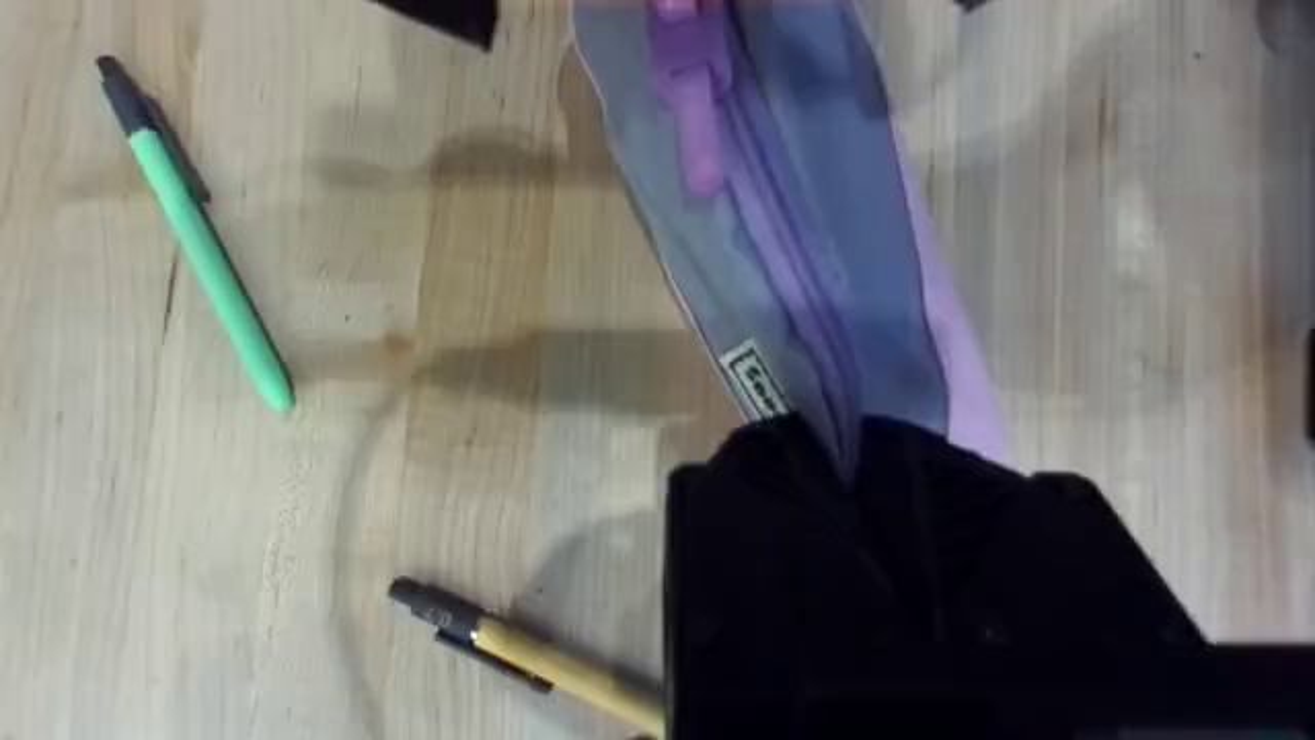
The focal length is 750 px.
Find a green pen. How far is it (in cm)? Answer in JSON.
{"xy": [200, 237], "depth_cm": 26.6}
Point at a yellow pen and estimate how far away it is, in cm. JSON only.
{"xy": [539, 658], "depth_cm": 25.1}
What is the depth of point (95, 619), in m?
0.26
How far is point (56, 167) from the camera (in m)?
0.28
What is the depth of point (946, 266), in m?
0.27
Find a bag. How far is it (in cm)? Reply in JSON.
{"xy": [792, 227], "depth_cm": 18.5}
